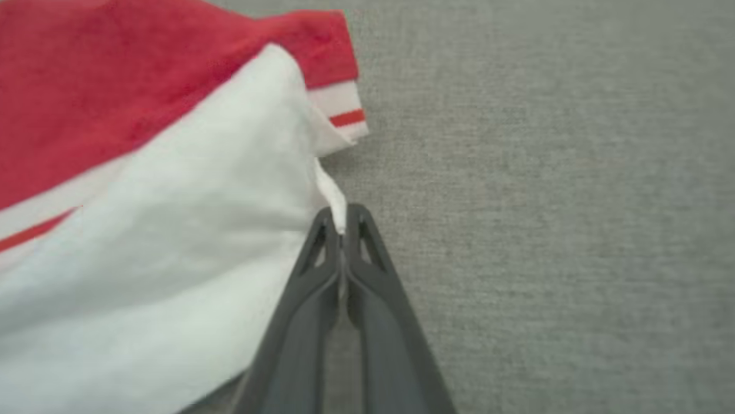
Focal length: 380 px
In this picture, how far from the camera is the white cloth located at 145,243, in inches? 3.3 in
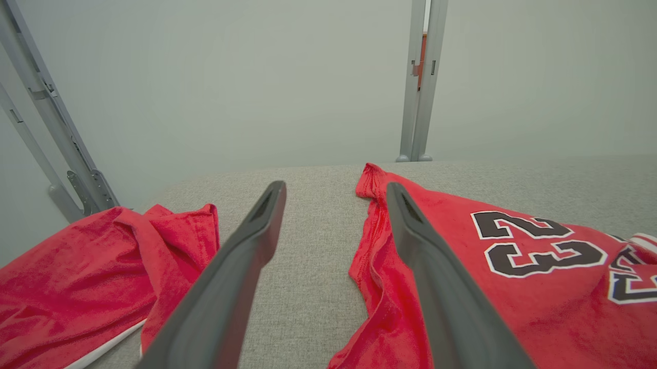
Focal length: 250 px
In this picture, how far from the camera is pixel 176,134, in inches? 28.2 in
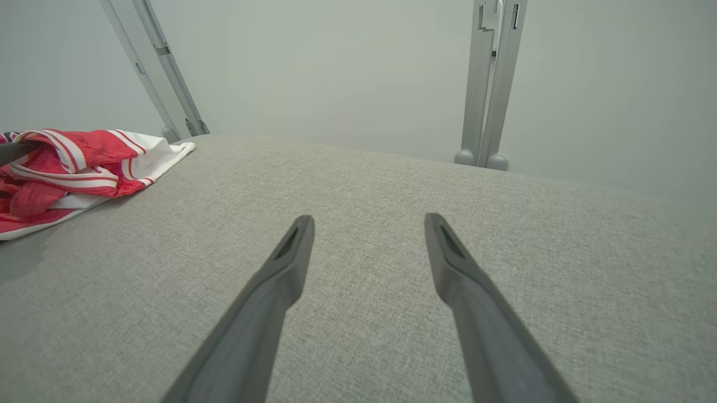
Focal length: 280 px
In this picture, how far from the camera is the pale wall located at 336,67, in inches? 25.1 in
